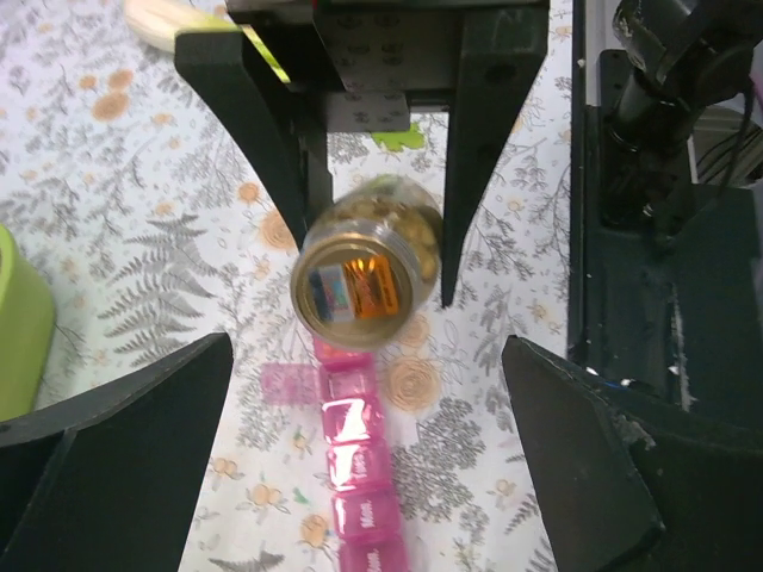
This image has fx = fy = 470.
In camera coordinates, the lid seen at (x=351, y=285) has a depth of 14.0 centimetres.
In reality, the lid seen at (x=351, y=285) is 3.8 centimetres wide.
